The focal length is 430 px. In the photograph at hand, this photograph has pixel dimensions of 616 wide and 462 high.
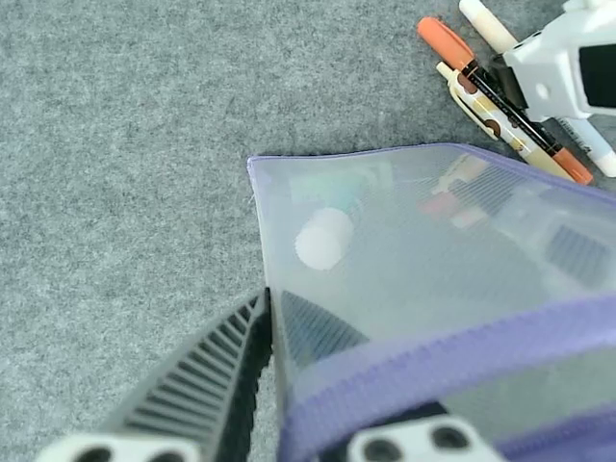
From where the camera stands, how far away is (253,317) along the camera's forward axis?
121 millimetres

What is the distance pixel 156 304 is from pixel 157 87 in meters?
0.138

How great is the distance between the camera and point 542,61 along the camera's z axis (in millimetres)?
200

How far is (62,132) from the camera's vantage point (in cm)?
28.0

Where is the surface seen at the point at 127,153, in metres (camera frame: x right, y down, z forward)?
(-0.114, -0.050, 0.277)

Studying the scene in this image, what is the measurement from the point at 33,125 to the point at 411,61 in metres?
0.245

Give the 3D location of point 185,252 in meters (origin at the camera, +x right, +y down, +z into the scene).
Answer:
(-0.076, 0.012, 0.270)

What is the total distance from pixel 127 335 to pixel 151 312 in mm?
20

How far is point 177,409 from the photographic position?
86mm

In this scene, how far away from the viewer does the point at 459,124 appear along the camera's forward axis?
10.52 inches

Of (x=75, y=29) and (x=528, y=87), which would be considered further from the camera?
(x=75, y=29)

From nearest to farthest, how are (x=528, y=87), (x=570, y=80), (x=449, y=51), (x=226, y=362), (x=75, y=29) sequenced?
(x=226, y=362) < (x=570, y=80) < (x=528, y=87) < (x=449, y=51) < (x=75, y=29)

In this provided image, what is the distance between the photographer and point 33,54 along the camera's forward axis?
0.937ft

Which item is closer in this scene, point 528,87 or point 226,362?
point 226,362

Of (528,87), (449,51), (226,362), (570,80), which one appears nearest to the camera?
(226,362)

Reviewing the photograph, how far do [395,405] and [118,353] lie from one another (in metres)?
0.233

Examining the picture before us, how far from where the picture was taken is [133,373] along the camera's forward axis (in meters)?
0.266

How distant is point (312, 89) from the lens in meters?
0.274

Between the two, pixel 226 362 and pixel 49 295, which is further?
pixel 49 295

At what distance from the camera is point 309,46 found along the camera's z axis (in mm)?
276

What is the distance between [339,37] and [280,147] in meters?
0.080

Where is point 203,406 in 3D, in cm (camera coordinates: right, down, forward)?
(-2.1, 3.5, 8.7)

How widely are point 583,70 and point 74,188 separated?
0.283 meters
